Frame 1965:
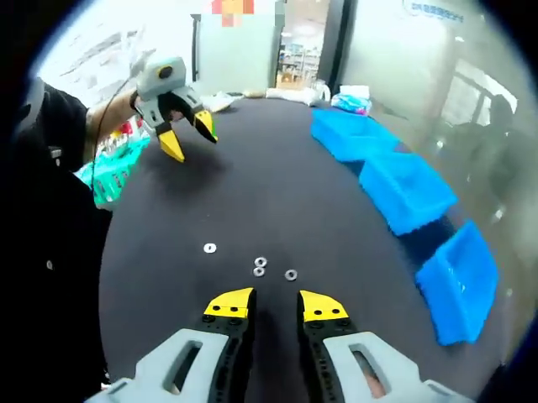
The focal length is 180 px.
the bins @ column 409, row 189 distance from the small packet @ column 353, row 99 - 403 millimeters
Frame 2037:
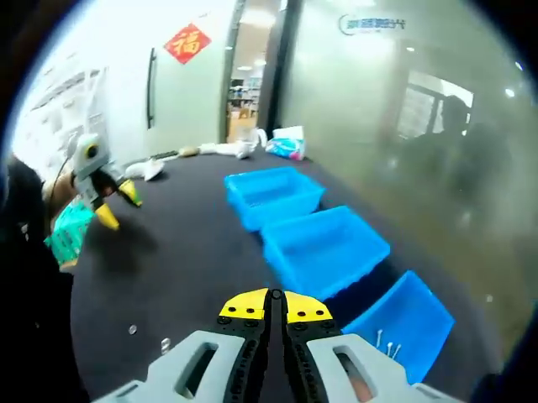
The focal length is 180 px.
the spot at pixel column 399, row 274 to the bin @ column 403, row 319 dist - 94 millimeters
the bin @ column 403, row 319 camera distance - 171 millimeters
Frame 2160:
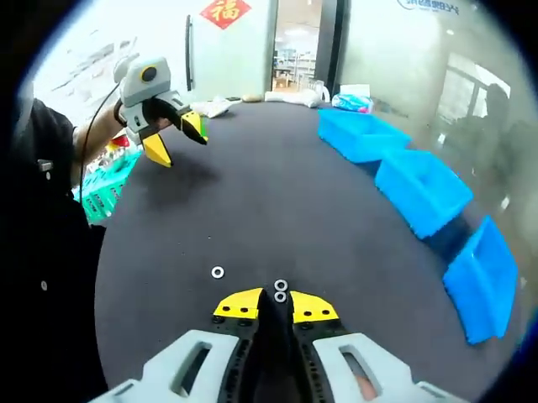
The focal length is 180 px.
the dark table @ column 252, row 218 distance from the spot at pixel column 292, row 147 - 161 millimeters
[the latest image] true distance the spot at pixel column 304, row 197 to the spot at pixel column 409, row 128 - 482 millimeters
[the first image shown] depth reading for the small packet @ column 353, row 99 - 484 millimeters
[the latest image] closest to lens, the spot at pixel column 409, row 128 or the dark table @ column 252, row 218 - The dark table @ column 252, row 218
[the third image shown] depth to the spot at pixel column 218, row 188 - 196 millimeters
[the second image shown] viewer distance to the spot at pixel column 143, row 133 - 1217 millimeters
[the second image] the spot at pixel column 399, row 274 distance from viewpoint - 247 millimeters
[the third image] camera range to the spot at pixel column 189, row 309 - 103 millimeters
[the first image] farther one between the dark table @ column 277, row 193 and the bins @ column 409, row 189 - The bins
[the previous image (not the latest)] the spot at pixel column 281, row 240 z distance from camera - 259 millimeters
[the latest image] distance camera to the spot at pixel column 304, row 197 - 194 millimeters
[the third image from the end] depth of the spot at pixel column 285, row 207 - 200 millimeters
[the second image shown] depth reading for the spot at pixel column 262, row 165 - 525 millimeters
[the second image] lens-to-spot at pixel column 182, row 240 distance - 255 millimeters
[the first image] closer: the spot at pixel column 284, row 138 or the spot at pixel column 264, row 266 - The spot at pixel column 264, row 266
